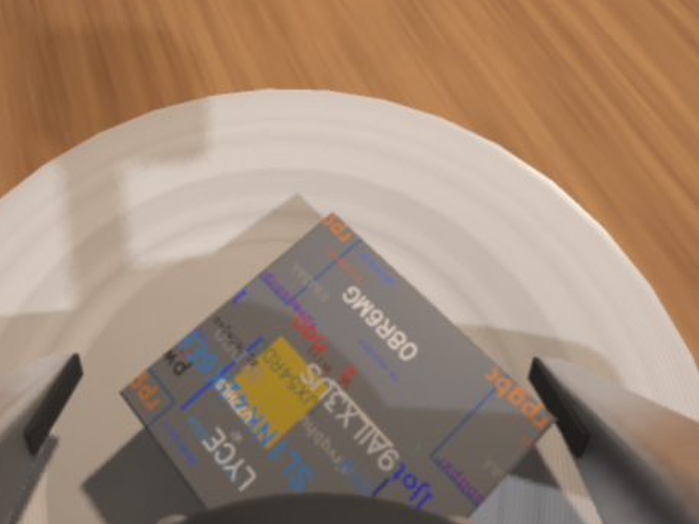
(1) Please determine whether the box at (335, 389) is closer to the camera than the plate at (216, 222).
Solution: yes
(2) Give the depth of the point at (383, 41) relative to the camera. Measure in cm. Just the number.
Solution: 19.3
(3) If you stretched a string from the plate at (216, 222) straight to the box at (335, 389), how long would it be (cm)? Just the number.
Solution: 7.3
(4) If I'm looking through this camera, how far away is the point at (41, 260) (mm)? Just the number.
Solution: 141
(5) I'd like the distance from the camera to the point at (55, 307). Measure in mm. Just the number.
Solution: 140
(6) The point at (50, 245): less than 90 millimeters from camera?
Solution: no
